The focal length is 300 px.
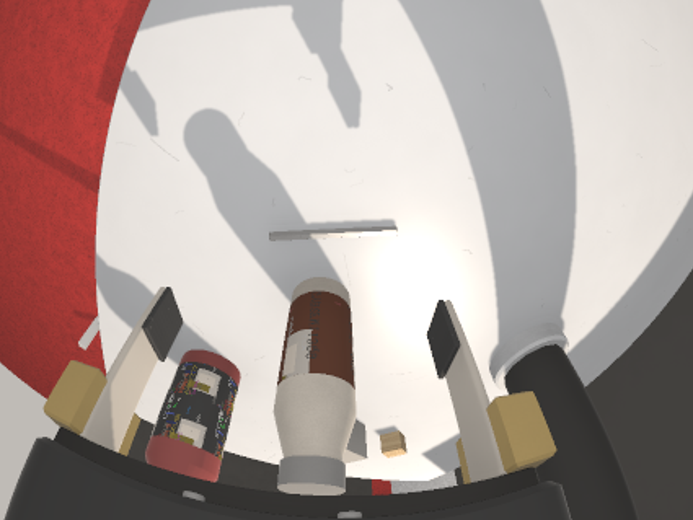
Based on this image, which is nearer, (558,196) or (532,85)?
(532,85)

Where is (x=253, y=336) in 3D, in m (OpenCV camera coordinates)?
(-0.077, 0.064, 0.234)

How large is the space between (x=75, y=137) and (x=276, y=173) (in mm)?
1311

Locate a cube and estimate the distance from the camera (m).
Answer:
(393, 444), 0.332 m

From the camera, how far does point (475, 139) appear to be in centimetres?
15.2

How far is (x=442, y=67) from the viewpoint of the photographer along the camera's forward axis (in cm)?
12.9

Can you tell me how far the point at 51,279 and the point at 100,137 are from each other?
3.622 feet

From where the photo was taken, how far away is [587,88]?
0.419 feet

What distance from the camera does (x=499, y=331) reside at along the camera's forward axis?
24.3 cm

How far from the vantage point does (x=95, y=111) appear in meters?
0.745

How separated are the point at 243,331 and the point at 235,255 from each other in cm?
7.5

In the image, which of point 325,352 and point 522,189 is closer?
point 325,352

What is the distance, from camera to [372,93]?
138 millimetres

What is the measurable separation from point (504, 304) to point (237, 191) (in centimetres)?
22.0

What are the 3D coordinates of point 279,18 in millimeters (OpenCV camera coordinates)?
(-33, -121, 113)

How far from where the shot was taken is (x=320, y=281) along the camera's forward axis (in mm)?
197

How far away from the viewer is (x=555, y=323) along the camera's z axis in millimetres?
245

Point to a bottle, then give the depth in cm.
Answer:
[315,390], 12.8 cm
